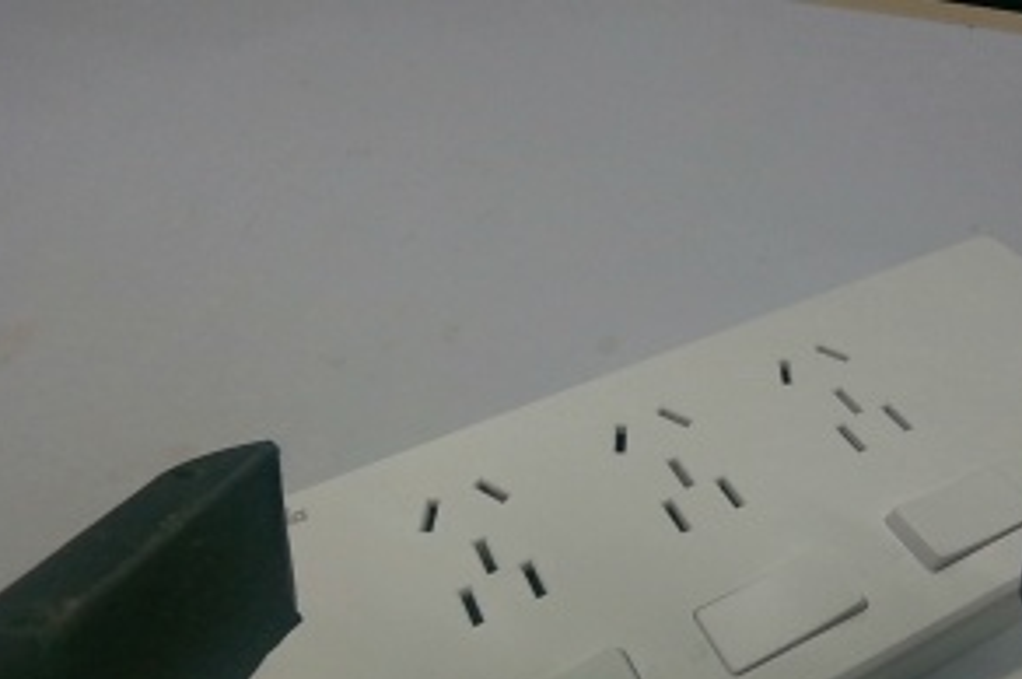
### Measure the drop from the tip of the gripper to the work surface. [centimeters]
about 6.6 cm

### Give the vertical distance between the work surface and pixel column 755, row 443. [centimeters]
about 2.4 cm

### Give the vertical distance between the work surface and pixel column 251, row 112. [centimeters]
about 0.0 cm

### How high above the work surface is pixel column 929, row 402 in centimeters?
about 2.5 cm

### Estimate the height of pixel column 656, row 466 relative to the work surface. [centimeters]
about 2.4 cm

